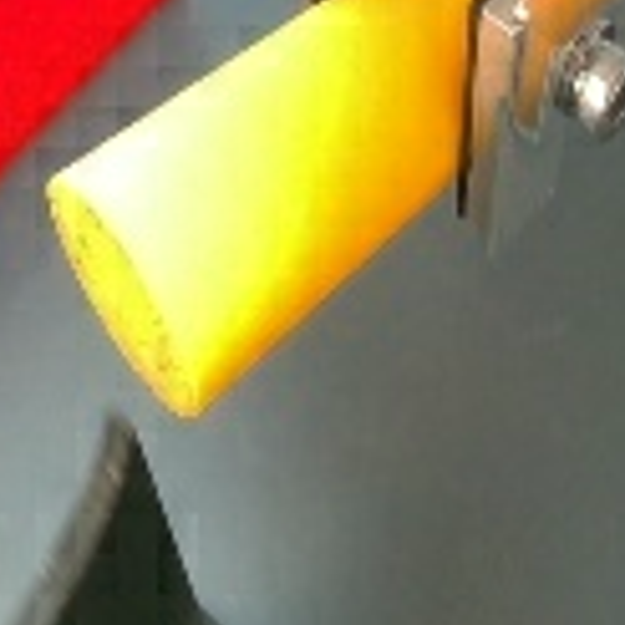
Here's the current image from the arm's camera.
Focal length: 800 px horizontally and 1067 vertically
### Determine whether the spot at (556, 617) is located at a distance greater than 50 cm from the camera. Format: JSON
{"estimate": false}

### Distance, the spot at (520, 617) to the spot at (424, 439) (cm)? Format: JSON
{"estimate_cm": 4.7}

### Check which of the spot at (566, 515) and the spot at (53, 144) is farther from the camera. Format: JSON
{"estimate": "spot at (53, 144)"}

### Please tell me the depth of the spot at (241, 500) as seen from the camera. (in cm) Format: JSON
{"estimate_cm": 23.2}

